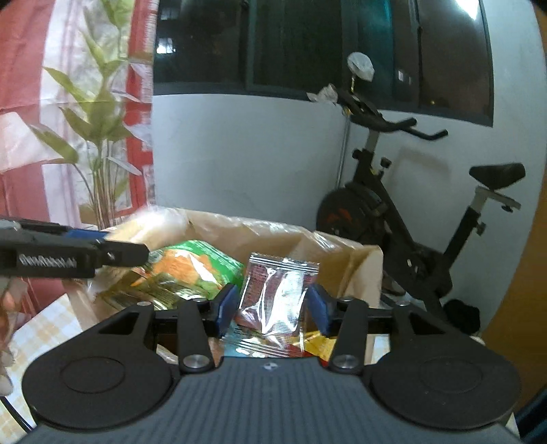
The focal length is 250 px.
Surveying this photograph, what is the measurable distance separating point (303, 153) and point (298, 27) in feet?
2.818

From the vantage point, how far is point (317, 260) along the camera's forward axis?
0.919ft

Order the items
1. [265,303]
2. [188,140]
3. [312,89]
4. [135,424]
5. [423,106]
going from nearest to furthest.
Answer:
[135,424] < [265,303] < [188,140] < [423,106] < [312,89]

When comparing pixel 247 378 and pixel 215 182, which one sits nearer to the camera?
pixel 247 378

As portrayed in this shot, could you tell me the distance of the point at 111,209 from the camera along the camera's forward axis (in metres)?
0.614

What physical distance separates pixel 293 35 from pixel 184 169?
3.552ft

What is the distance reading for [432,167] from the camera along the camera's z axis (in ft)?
3.489

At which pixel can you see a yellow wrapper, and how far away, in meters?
[317,345], 0.212 meters

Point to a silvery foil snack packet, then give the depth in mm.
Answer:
(279, 290), 143 mm

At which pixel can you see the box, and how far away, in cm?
(345,252), 26.4 cm

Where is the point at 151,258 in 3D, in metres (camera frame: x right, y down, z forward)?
(-0.123, 0.033, 0.243)

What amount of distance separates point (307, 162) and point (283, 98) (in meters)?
0.390

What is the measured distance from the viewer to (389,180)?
4.301ft

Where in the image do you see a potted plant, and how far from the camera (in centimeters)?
(99,136), 52.0 centimeters

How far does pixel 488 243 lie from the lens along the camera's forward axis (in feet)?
2.760

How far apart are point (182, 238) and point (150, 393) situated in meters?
0.321

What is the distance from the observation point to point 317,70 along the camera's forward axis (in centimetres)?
138.6

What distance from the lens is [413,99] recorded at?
1180mm

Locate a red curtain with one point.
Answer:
(20,68)

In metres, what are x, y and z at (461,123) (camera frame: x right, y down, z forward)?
(0.899, -0.481, 0.876)

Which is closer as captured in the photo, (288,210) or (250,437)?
(250,437)

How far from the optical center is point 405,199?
4.051ft
